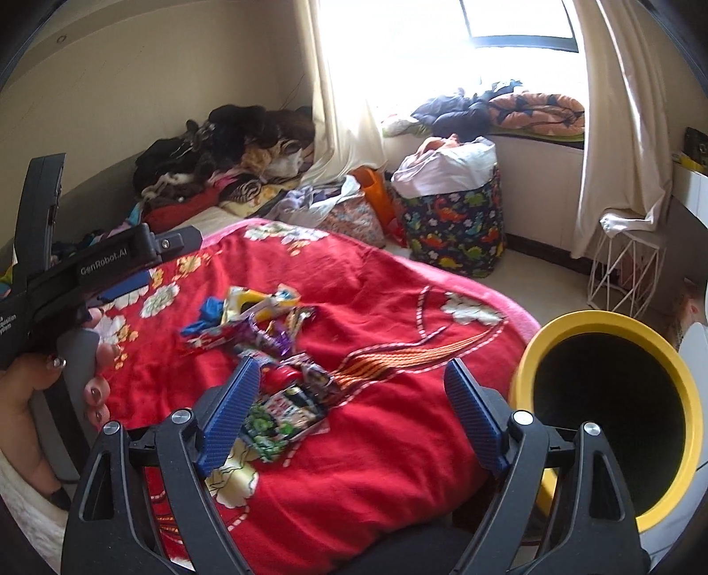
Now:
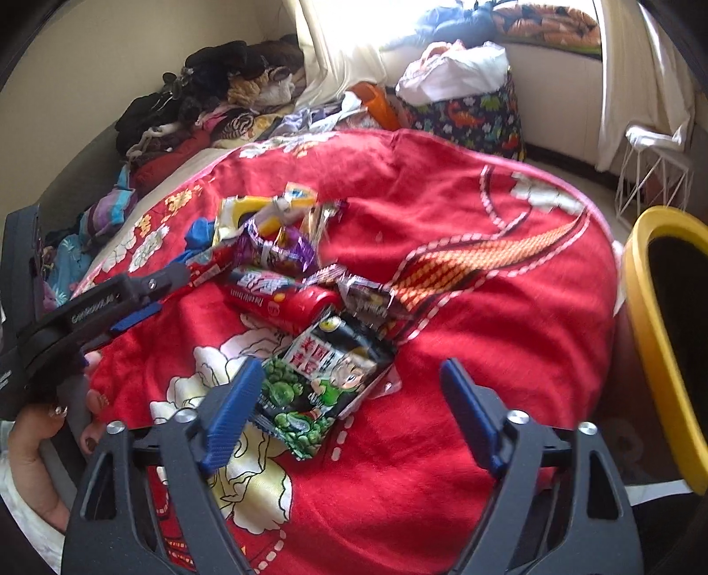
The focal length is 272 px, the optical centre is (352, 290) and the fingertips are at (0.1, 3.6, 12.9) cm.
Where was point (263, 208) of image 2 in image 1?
[260, 302]
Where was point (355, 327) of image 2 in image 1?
[307, 394]
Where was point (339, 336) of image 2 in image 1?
[297, 398]
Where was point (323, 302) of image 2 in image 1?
[291, 377]
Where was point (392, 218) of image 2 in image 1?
[346, 326]
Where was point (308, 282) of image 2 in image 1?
[284, 363]
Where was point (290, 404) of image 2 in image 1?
[264, 432]
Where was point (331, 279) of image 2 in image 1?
[299, 363]
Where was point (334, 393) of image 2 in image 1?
[290, 428]
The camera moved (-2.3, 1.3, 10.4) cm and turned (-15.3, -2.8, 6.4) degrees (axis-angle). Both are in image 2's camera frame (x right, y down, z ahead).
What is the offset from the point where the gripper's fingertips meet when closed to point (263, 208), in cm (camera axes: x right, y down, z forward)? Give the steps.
In image 1: (260, 302)
Lens distortion: too large to triangulate
Estimated depth ≈ 24.2 cm
Right of the camera ≈ -8.5 cm
Down from the camera ≈ -7.8 cm
From the fingertips = (right, down, depth) - fingertips = (-8.5, -7.8, 24.2) - (0.1, 3.6, 12.9) = (-8.6, -11.4, 11.3) cm
Would the fingertips close on that exact spot? no
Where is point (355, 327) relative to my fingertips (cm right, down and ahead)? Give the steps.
In image 1: (307, 394)
Lens distortion: too large to triangulate
Estimated depth ≈ 13.9 cm
Right of the camera = (x - centre x) * depth / focal length = (355 - 352) * 13.9 / 272 = 0.2 cm
Down from the camera = (y - centre y) * depth / focal length = (327 - 290) * 13.9 / 272 = 1.9 cm
From the fingertips = (right, down, depth) - fingertips = (0.2, 1.9, 13.9) - (0.1, 3.6, 12.9) = (0.1, -1.7, 1.0) cm
Would the fingertips close on that exact spot? maybe
